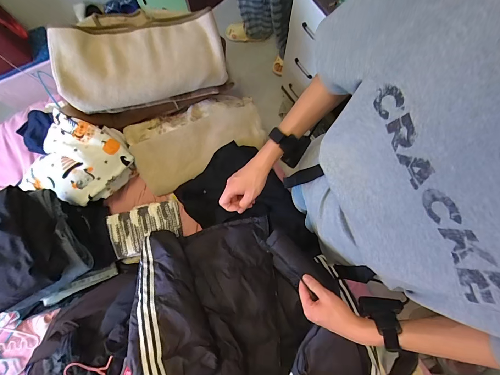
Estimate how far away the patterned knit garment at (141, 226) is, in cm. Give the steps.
Endpoints: (110, 239), (180, 216)
Physical size ≈ 27.9 cm
Size in pixels = sqrt((180 - 110)^2 + (239 - 216)^2) = 74 px
Focal length ≈ 270 px
Depth = focal length * physical size / size in pixels = 270 * 27.9 / 74 = 101.8 cm
